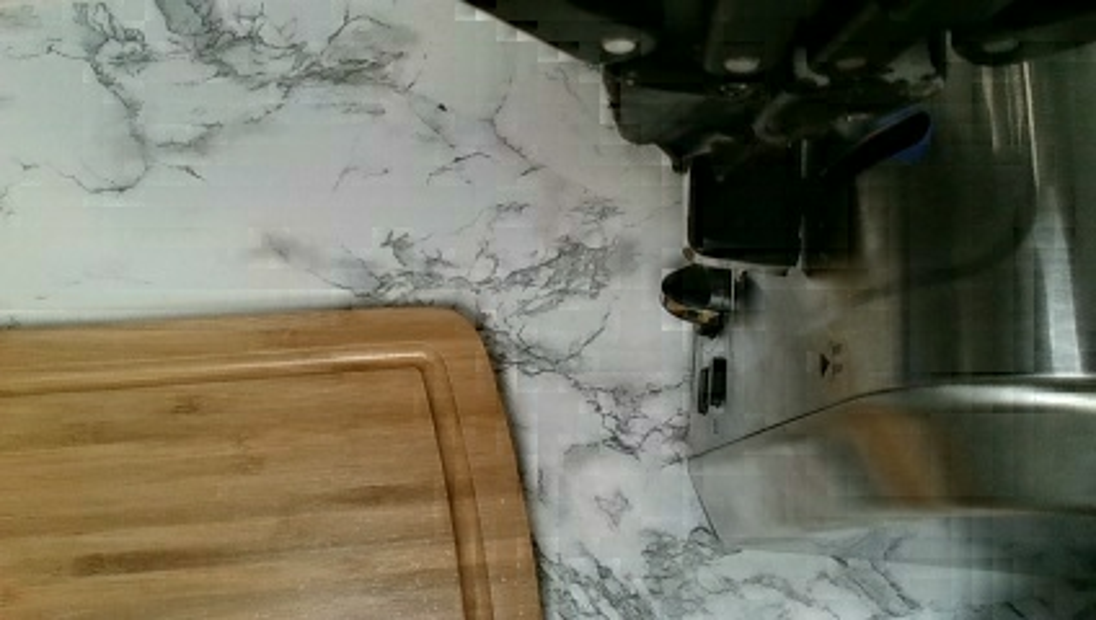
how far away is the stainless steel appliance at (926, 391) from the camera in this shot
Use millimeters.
151 millimetres.
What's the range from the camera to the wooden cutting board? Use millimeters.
279 millimetres.
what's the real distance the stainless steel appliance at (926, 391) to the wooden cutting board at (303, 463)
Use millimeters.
208 millimetres.
